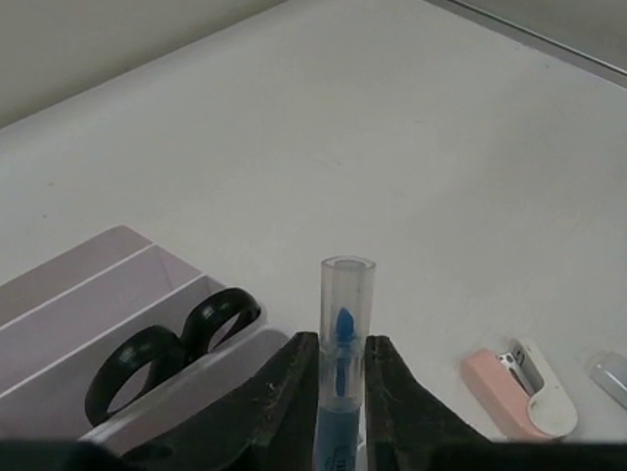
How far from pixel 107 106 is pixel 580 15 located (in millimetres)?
511

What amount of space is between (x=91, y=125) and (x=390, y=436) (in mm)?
479

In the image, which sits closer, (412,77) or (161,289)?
(161,289)

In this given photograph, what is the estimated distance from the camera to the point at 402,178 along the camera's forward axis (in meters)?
0.446

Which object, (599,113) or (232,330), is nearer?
(232,330)

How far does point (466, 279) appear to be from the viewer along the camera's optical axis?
37.5 centimetres

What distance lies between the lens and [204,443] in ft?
0.252

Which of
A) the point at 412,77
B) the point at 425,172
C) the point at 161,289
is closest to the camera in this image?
the point at 161,289

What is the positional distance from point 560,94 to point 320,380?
471mm

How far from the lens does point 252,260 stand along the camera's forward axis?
0.393 meters

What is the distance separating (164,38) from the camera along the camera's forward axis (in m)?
0.572

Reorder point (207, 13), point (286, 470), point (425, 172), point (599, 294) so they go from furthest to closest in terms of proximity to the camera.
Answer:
point (207, 13) > point (425, 172) > point (599, 294) > point (286, 470)

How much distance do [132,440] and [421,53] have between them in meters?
0.490

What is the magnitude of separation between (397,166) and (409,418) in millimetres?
382

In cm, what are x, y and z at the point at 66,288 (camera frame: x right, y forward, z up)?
(-12.8, 30.6, -2.8)

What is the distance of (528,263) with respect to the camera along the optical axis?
38.2 cm

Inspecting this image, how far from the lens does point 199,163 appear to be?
0.464 meters

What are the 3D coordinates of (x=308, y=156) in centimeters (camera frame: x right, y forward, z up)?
(-0.3, 46.7, 6.3)

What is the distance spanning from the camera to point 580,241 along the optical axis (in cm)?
39.4

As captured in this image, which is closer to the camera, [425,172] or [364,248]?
[364,248]

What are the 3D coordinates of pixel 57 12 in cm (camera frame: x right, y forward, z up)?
(-20.5, 49.2, 17.9)

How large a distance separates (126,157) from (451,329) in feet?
0.948

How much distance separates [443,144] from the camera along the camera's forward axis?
47.2 centimetres
